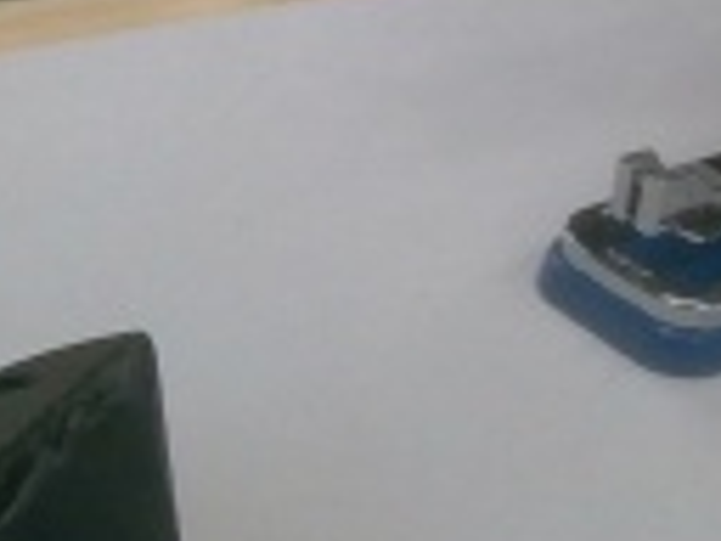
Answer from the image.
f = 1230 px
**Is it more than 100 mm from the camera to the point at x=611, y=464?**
Yes

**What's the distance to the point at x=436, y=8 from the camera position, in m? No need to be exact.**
0.47 m

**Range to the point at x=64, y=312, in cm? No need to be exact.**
29 cm

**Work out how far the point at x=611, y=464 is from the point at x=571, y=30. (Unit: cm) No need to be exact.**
25 cm

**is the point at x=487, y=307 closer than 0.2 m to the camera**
No

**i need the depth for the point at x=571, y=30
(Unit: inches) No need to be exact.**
18 in

